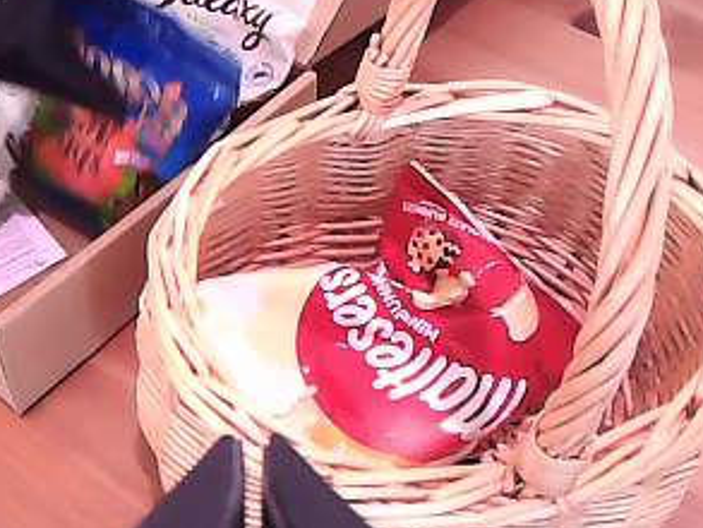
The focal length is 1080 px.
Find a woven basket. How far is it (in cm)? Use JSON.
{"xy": [627, 234], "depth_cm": 26.7}
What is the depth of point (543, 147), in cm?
43.0
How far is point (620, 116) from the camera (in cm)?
26.8
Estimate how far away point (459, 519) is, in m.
0.32
